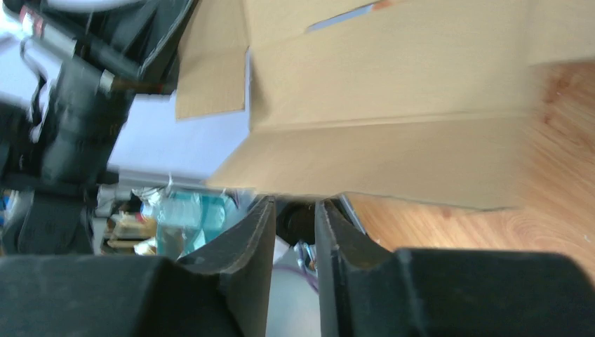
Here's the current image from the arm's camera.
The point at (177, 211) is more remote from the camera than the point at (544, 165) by 473 millimetres.
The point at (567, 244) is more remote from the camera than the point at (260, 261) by 180 millimetres.
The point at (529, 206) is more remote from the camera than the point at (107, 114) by 52 millimetres.
